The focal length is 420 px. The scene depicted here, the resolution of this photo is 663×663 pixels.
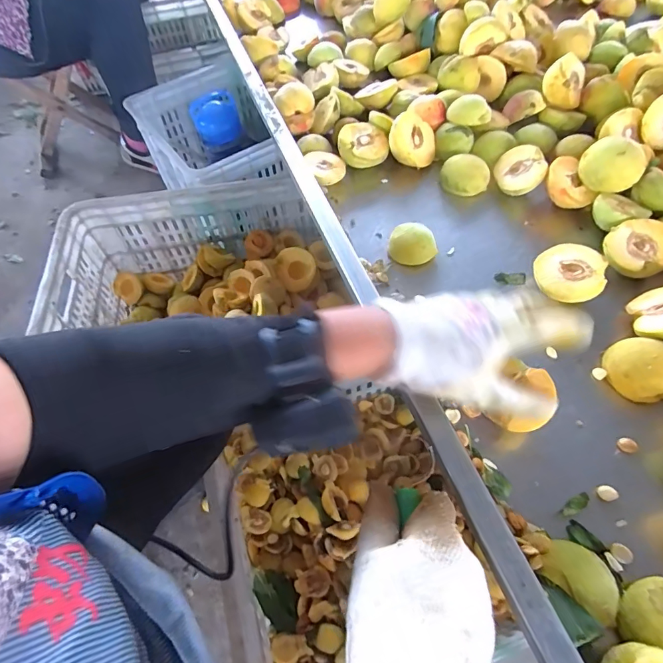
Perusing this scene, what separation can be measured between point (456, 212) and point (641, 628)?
1.437 feet

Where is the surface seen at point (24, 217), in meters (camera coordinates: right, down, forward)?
(-0.866, -0.321, 1.180)

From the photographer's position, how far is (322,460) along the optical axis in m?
0.551

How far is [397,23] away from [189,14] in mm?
952

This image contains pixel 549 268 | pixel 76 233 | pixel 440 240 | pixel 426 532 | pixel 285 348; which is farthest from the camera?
pixel 76 233

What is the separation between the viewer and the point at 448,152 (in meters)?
0.577

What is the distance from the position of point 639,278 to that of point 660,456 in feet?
0.625

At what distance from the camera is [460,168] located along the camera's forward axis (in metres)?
0.540

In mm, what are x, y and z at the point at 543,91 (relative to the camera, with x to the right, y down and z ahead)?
(295, -335, 583)

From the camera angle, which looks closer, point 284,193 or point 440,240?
point 440,240

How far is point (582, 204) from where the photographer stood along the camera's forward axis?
1.669 ft

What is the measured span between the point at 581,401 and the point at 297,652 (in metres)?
0.406

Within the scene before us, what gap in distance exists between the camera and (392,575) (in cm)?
23.8

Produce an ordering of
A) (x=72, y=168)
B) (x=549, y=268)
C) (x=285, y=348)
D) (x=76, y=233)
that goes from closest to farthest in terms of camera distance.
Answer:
(x=285, y=348), (x=549, y=268), (x=76, y=233), (x=72, y=168)

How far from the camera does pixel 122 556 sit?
1.094ft

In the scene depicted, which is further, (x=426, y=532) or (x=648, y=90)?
(x=648, y=90)

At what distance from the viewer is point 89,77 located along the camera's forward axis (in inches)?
58.23

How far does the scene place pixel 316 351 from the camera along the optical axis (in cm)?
28.7

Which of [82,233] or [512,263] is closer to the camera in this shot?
[512,263]

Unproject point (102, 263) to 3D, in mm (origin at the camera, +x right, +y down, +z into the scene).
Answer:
(-458, -136, 838)

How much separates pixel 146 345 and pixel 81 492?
111 millimetres

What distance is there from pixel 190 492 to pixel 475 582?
603 mm

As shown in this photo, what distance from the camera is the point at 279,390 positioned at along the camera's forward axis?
290 mm
